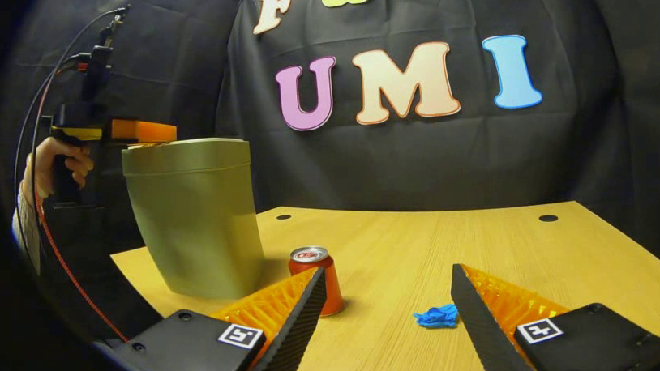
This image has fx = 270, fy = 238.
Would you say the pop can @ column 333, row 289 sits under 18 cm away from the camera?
no
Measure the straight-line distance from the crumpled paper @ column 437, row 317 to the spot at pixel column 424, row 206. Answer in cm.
59.1 cm
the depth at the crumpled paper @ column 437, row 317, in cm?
28.2 cm
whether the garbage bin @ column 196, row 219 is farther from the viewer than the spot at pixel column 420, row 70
no
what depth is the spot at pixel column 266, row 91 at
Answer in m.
1.037 m
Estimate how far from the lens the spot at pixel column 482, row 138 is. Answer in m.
0.692 m
